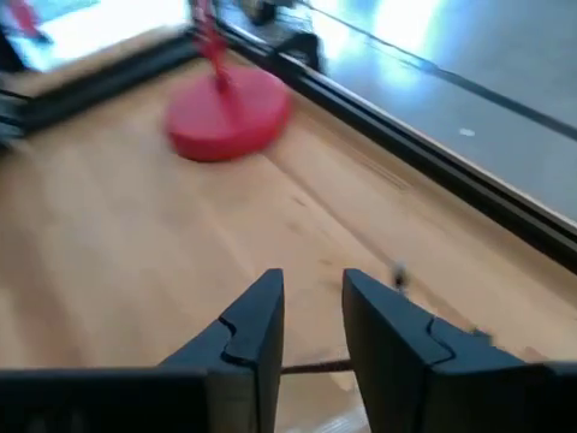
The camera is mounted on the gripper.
Looking through the camera, the surface at (135, 304) is about 12 inches away.
Looking through the camera, the surface at (546, 229) is about 11 inches away.
Looking through the camera, the surface at (244, 248) is about 13 inches away.
Looking through the camera, the surface at (512, 25) is about 84 inches away.
